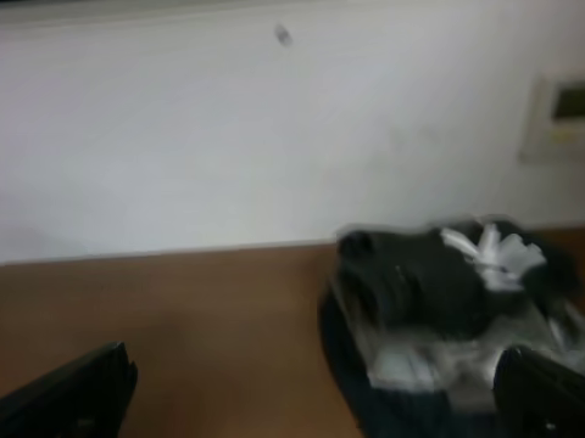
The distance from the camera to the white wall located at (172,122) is 22.7 inches.
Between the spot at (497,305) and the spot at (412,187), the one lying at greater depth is the spot at (412,187).
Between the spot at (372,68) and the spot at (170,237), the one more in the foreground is the spot at (372,68).
